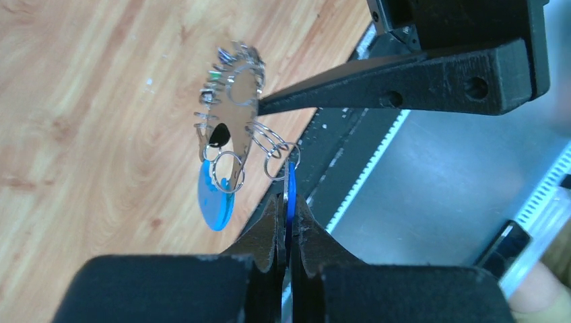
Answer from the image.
Checking: how far is the point at [250, 42] from the point at [400, 215]? Use cm. Roughly is fine.
37cm
How far is the point at [57, 140] from me, looking through this camera? Use cm. Roughly is fine.
37cm
Which has the lower depth value, the point at [400, 215] or the point at [250, 42]?
The point at [250, 42]
Please compute the straight-line distance between the point at [97, 108] and the point at [312, 157]. Use cm. Roughly is fine.
30cm
